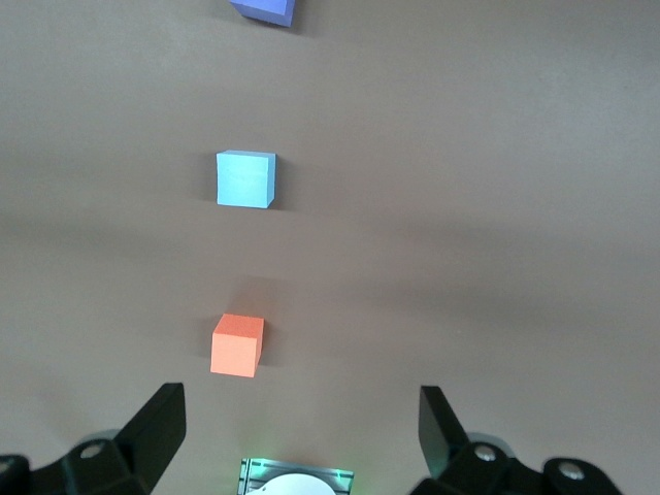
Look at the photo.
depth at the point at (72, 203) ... 53.5 centimetres.
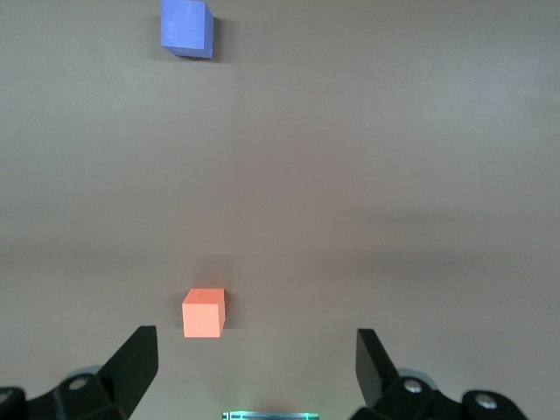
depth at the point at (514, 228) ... 59.3 centimetres.
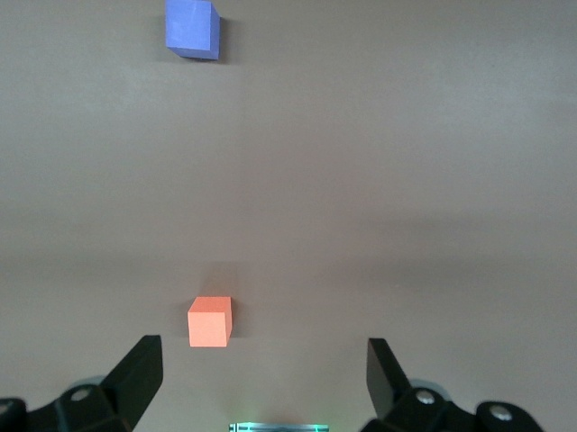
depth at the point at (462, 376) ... 65.6 centimetres.
